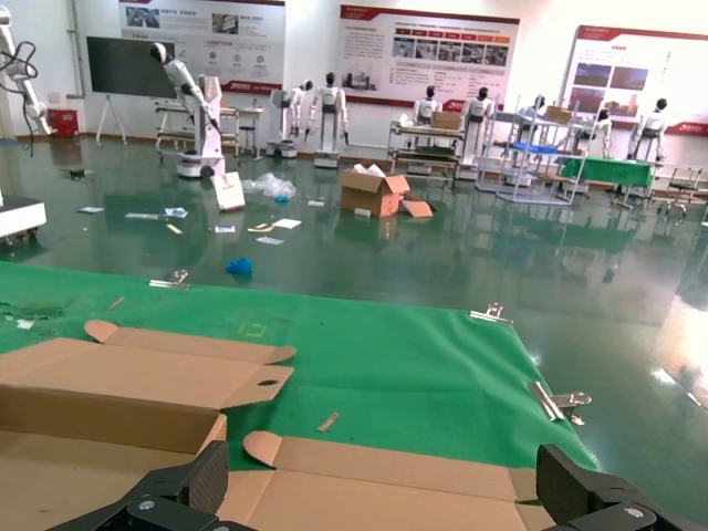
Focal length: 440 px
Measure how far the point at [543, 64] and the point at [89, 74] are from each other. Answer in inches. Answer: 284.8 in.
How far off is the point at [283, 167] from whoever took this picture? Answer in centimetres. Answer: 663.4 cm.
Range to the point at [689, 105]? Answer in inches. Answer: 241.0 in.
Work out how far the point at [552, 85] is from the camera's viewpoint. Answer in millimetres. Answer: 6424 mm.
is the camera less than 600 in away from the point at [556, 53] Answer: Yep.
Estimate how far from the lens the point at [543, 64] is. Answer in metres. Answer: 6.364 m.
